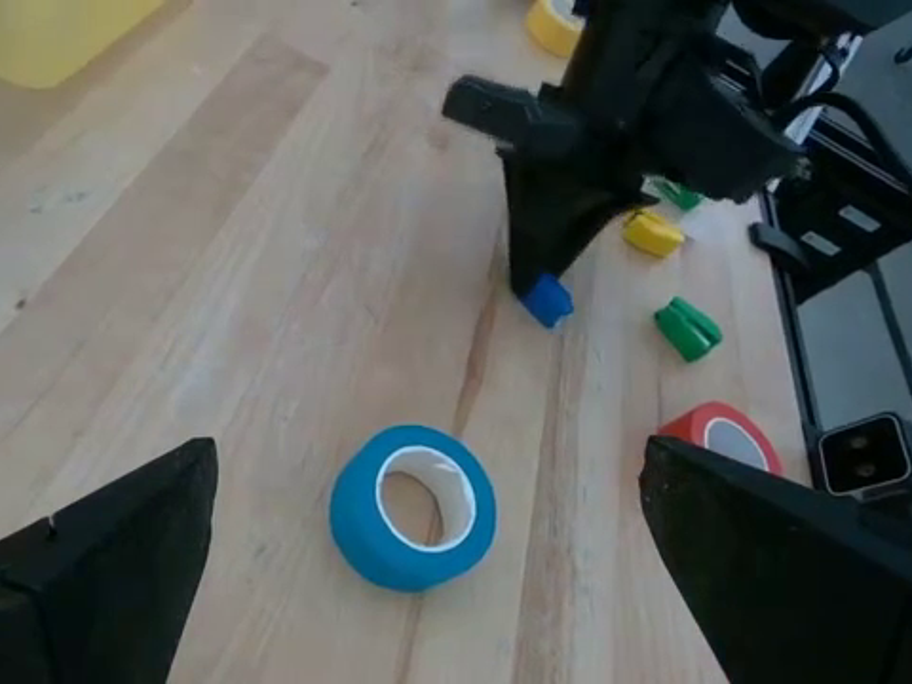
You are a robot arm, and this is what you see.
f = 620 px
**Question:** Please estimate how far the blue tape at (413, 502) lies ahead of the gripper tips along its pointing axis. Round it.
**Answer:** 12 centimeters

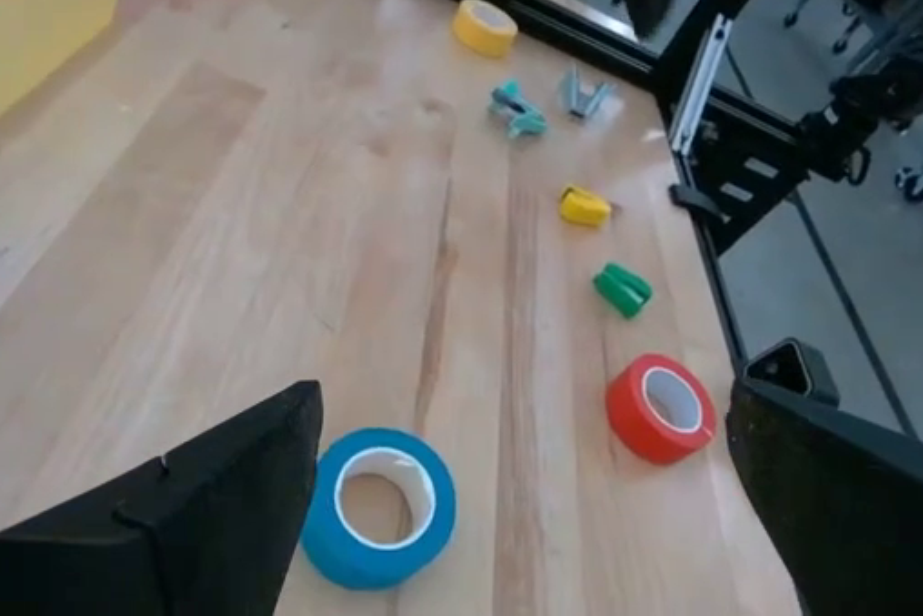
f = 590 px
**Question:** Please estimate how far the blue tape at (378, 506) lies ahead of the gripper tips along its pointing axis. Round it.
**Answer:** 11 centimeters

